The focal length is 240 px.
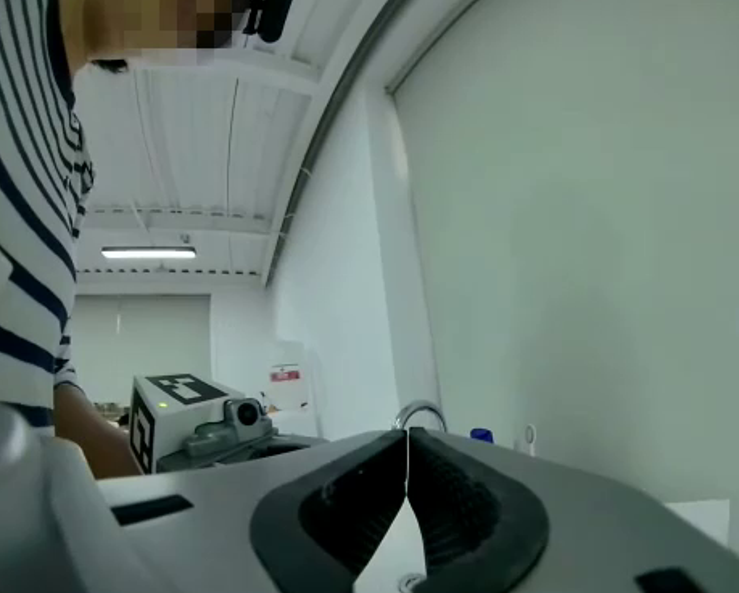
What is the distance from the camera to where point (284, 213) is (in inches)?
100.41

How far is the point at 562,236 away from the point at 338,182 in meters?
1.163

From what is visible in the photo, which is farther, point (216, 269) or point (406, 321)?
point (216, 269)

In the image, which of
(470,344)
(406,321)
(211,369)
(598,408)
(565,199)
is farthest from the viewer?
(211,369)

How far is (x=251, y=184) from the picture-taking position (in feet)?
7.597

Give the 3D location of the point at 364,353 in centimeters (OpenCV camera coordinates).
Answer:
(-2.1, 22.1, 92.8)

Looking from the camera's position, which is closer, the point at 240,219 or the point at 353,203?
the point at 353,203

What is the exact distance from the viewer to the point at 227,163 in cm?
197.5

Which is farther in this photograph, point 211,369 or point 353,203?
point 211,369

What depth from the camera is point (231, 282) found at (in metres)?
4.493

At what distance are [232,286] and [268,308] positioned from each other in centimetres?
81.2

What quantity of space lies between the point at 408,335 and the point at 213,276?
15.716 ft

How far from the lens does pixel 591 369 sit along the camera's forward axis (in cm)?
36.6

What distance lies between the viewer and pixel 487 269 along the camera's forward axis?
632mm

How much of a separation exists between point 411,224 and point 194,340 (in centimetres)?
468.3

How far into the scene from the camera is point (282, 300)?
310.4 cm

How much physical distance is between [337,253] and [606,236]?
3.627ft

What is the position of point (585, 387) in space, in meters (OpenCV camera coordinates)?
(0.452, 0.194, 0.374)

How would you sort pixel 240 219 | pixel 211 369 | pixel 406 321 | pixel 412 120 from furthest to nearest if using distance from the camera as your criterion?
1. pixel 211 369
2. pixel 240 219
3. pixel 412 120
4. pixel 406 321

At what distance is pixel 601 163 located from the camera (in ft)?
1.145

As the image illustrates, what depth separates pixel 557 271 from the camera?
1.480ft

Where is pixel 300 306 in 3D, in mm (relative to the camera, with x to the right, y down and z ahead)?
(-590, 87, 2067)

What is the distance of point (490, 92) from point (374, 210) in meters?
0.584
